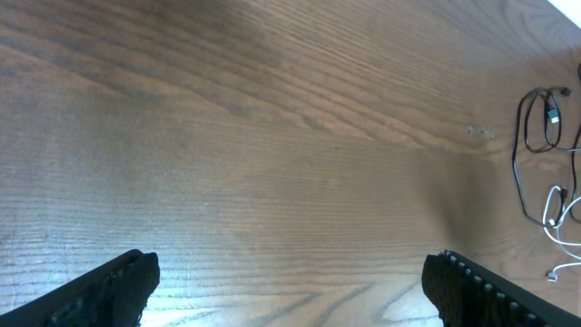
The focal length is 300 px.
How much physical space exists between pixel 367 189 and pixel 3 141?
33.3 centimetres

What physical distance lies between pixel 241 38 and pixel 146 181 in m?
0.15

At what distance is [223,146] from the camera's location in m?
0.27

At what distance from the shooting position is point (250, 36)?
0.920ft

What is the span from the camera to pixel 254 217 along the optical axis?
0.29 metres

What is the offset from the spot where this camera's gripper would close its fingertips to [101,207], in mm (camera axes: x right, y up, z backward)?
(-145, 0, -128)

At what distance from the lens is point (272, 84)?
294 millimetres

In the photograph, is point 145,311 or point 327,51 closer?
point 145,311

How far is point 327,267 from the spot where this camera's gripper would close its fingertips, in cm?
25.6

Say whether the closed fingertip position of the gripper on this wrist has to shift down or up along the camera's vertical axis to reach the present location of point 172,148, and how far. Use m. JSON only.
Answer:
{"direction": "up", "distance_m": 0.047}

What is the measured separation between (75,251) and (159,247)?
0.06m

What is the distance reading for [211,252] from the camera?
26.7 centimetres

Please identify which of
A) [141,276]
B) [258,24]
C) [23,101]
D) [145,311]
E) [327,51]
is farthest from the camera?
[327,51]

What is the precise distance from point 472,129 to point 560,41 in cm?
40.1

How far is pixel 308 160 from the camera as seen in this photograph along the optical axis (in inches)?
12.48

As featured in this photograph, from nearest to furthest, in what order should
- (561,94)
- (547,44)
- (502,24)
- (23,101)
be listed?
(23,101)
(502,24)
(547,44)
(561,94)

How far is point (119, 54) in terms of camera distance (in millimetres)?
227

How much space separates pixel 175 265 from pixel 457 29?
1.647 feet

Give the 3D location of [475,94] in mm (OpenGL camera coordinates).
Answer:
(298, 113, -478)

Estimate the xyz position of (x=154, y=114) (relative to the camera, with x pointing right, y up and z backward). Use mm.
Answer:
(-113, 40, -241)

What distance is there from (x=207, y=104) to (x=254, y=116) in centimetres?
4.6

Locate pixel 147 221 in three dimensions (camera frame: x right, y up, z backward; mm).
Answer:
(-118, -47, -240)

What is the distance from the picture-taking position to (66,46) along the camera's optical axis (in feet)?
0.69

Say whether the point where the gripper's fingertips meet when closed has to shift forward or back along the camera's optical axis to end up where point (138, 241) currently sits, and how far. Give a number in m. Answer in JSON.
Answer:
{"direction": "forward", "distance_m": 0.141}

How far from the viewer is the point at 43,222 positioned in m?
0.21

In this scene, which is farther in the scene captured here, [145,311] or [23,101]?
[145,311]

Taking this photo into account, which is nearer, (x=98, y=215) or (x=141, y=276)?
(x=141, y=276)
